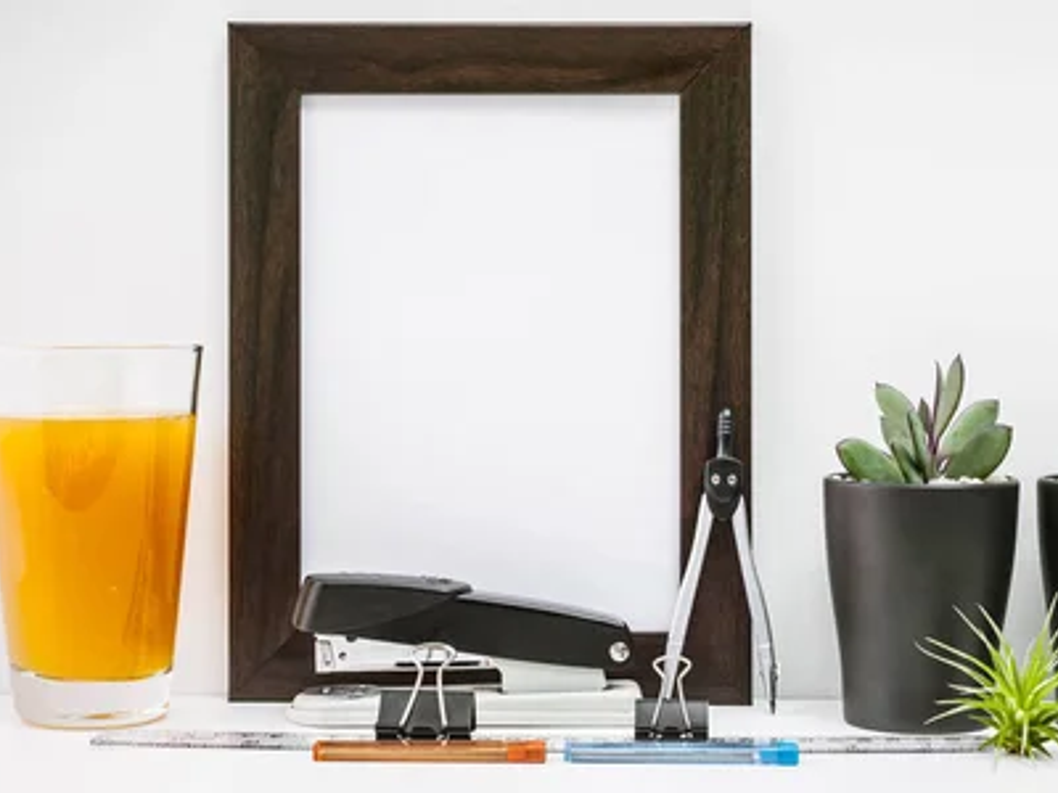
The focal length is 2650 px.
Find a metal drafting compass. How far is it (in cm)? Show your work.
Position in the image: (683, 604)
Edge pixels: (686, 733), (728, 408)
Size in the image = sqrt((728 - 686)^2 + (733 - 408)^2) = 328 px
Actual size: about 12.1 cm
Depth = focal length * actual size / size in the image = 2650 * 12.1 / 328 = 97.8 cm
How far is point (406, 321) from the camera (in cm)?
100.8
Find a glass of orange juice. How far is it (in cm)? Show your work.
Position in the image: (88, 522)
Edge pixels: (85, 347), (91, 725)
Size in the image = sqrt((91 - 85)^2 + (725 - 347)^2) = 378 px
Actual size: about 13.5 cm
Depth = focal length * actual size / size in the image = 2650 * 13.5 / 378 = 94.6 cm
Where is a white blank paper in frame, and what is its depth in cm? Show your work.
Position in the image: (493, 344)
Edge pixels: (466, 96), (525, 593)
Size in the image = sqrt((525 - 466)^2 + (593 - 96)^2) = 500 px
Actual size: about 19.1 cm
Depth = focal length * actual size / size in the image = 2650 * 19.1 / 500 = 101.2 cm
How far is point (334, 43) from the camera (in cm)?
100.5
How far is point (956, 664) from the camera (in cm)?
92.5
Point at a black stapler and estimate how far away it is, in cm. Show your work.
Position in the image: (456, 659)
Edge pixels: (294, 625), (638, 688)
Size in the image = sqrt((638 - 294)^2 + (688 - 625)^2) = 350 px
Actual size: about 12.6 cm
Depth = focal length * actual size / size in the image = 2650 * 12.6 / 350 = 95.4 cm
